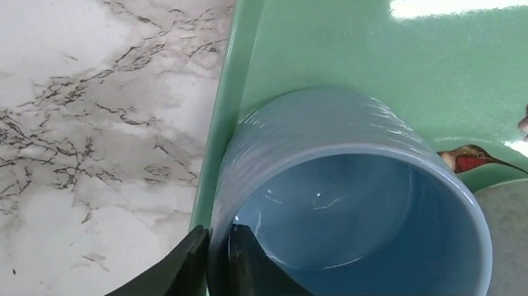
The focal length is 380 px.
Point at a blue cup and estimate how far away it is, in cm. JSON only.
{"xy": [346, 199], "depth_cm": 19.6}
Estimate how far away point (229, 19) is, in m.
0.181
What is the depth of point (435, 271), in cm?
14.8
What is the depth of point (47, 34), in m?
0.190
